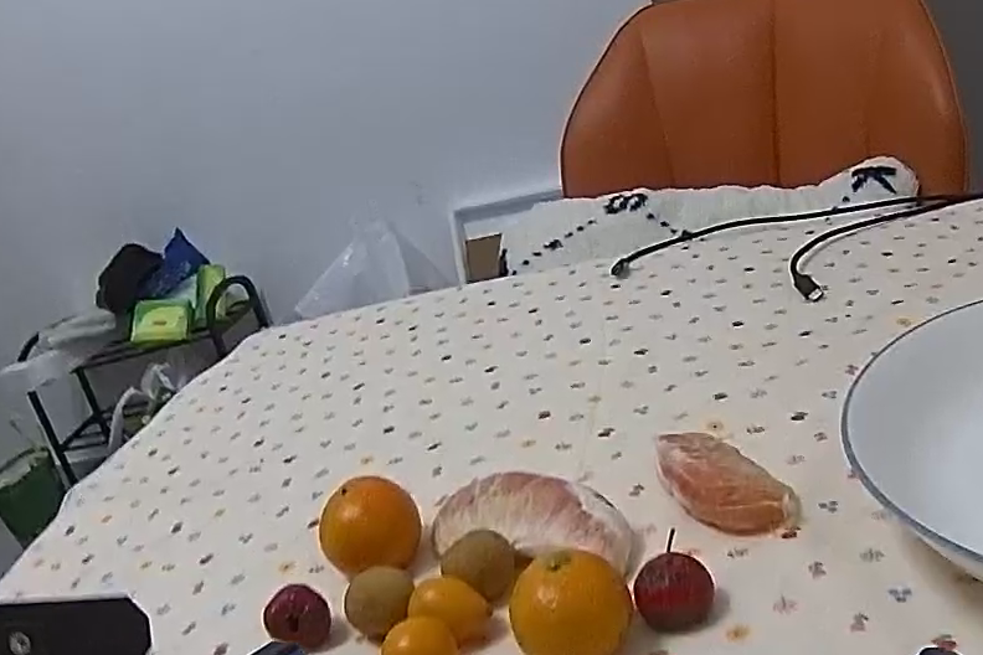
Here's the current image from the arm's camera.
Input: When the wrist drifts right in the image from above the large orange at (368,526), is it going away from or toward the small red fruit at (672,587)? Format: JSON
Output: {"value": "toward"}
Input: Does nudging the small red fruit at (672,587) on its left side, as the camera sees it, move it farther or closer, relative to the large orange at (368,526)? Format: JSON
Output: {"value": "farther"}
